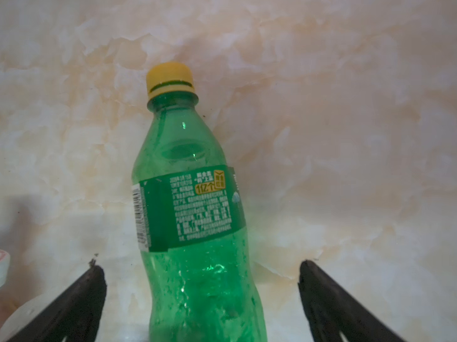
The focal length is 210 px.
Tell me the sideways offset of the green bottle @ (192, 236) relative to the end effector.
0.1 inches left
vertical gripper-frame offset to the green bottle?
0.5 inches up
